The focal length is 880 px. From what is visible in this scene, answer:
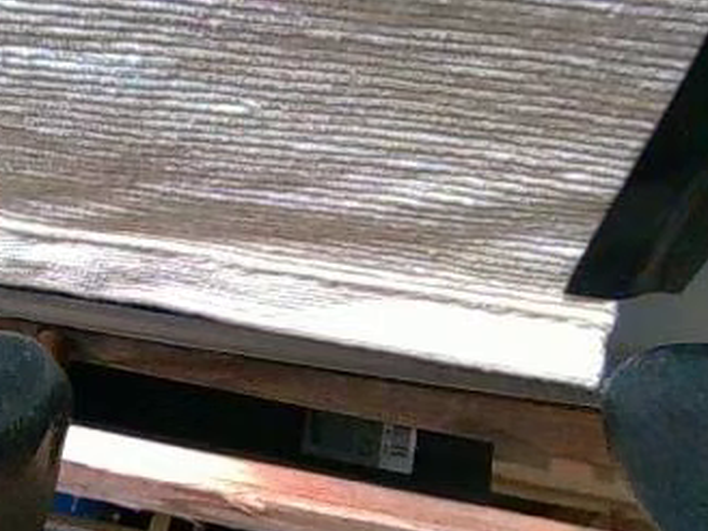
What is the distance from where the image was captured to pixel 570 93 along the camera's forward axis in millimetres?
101

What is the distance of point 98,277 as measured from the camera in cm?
13.6

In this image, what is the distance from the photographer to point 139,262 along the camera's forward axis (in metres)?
0.14

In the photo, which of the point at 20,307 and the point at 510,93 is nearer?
the point at 510,93

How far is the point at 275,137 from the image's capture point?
0.366 ft

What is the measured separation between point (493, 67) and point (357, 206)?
0.03m

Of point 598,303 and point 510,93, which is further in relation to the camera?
point 598,303

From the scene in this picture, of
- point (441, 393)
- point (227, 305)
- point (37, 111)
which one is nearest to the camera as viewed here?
point (37, 111)

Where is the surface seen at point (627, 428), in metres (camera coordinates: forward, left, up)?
(0.105, -0.032, -0.020)

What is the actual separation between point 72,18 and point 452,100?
0.149 feet

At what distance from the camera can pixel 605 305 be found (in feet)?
0.42

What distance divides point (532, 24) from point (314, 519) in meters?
0.09

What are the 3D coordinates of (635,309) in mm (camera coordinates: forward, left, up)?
(128, -40, -7)

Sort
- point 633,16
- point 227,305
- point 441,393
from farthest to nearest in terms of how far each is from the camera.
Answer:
point 441,393 > point 227,305 > point 633,16

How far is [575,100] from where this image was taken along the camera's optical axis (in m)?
0.10

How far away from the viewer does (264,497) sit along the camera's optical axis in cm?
15.0

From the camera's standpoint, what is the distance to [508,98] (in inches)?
4.03

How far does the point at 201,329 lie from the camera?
0.14 meters

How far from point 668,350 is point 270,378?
8.7 centimetres

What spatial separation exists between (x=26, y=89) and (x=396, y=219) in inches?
2.02

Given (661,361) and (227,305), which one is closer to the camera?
(661,361)

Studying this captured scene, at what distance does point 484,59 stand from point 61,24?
0.05 m

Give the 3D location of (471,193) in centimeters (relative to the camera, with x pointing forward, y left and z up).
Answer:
(11.4, -1.5, 0.9)
